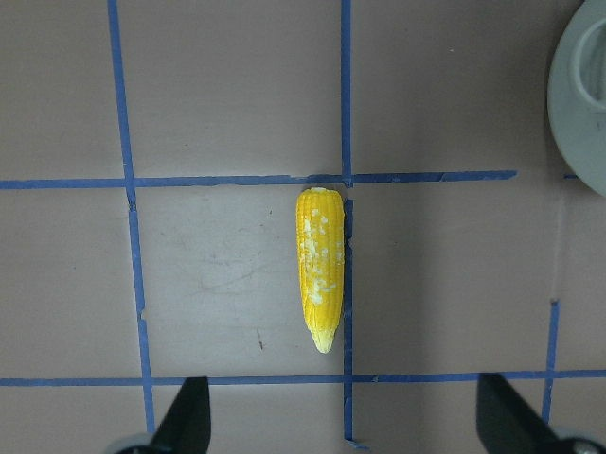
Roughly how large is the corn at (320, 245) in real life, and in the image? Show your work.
Actual size ≈ 17.8 cm
Edges: (320, 188), (320, 351)
Size in the image = 351 - 188 = 163 px
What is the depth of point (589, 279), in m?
0.497
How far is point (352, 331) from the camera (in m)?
0.510
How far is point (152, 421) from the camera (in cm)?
53.2
